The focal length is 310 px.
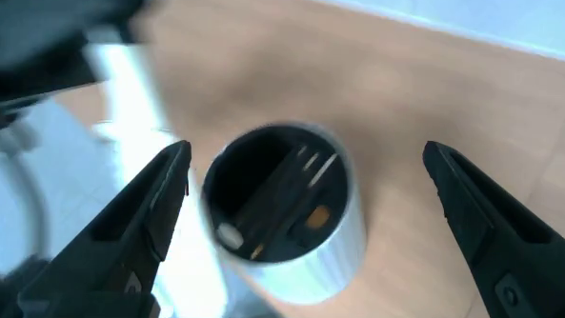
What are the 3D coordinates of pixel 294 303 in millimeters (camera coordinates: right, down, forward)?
(17, 191, 412)

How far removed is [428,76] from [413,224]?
30.2cm

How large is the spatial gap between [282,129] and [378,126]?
0.938ft

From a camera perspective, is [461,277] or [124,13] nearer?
[124,13]

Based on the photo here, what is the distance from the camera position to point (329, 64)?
66.3 cm

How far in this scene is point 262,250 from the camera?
26.7cm

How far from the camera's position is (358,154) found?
0.52 m

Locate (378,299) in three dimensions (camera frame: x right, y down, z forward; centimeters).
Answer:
(12.4, 18.1, 39.8)

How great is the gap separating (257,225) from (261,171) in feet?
0.21

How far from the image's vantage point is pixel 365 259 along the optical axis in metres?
0.43

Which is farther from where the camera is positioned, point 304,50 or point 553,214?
point 304,50

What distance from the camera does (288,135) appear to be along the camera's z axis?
1.043 feet

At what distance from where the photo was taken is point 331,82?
0.63m

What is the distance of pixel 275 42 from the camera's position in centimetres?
75.0

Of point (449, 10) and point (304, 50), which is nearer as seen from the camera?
point (449, 10)

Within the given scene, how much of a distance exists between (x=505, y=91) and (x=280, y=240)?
0.50 m

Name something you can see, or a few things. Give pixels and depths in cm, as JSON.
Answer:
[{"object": "holder", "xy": [297, 262], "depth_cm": 26.2}]

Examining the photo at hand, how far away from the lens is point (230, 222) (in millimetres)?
291
